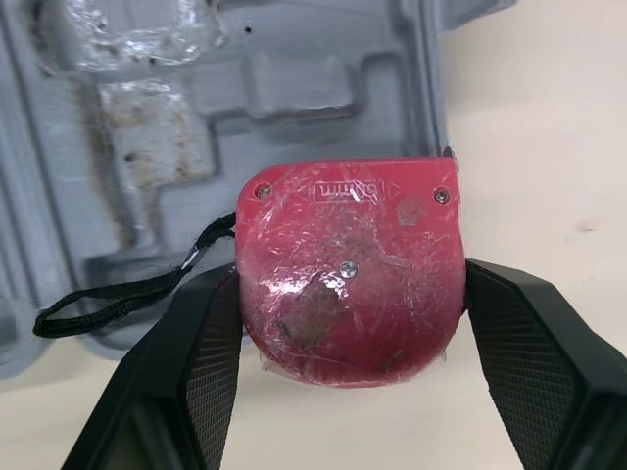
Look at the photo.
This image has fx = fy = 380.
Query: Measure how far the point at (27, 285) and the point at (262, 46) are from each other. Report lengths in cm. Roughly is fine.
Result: 10 cm
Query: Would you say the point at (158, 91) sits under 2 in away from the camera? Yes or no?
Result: No
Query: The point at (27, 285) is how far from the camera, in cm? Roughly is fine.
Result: 11 cm
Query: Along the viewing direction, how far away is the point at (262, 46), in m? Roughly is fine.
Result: 0.12 m
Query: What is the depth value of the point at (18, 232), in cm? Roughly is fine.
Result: 11 cm
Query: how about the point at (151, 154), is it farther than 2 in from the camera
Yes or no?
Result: Yes
